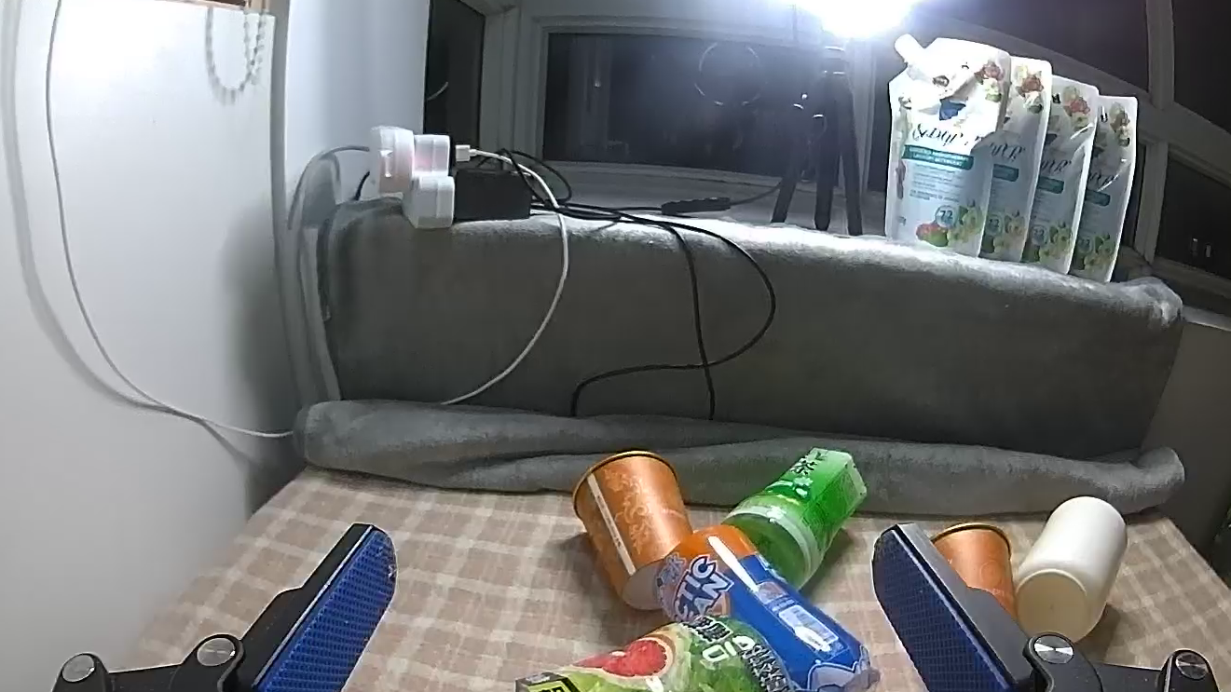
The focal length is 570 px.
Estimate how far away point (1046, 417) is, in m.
0.422
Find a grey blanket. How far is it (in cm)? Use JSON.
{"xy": [415, 442], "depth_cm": 41.2}
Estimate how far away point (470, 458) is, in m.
0.419
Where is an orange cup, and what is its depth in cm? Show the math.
Location: (627, 501)
Edge pixels: (595, 550), (685, 509)
Size in pixels = sqrt((685 - 595)**2 + (550 - 509)**2) = 99 px
Physical size ~ 5.9 cm
Distance = focal length * physical size / size in pixels = 570 * 5.9 / 99 = 34.0 cm
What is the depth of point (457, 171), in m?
0.413
